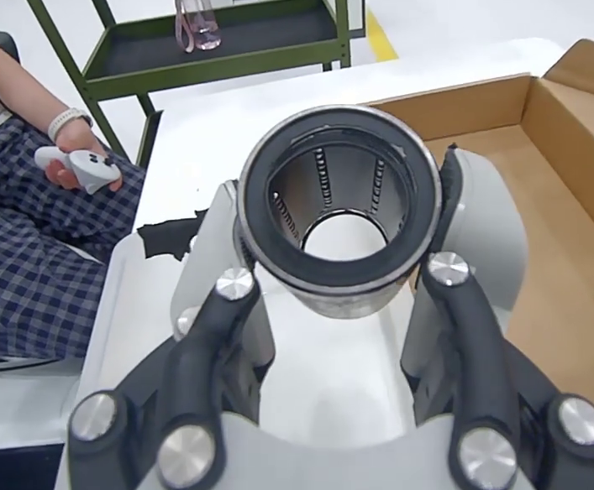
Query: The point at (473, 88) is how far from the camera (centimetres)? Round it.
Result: 39 centimeters
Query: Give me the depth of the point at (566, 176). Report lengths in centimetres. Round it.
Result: 36 centimeters
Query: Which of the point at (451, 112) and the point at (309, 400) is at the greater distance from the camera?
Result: the point at (451, 112)
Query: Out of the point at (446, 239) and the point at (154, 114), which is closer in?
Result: the point at (446, 239)
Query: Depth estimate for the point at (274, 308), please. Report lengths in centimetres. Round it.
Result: 37 centimeters
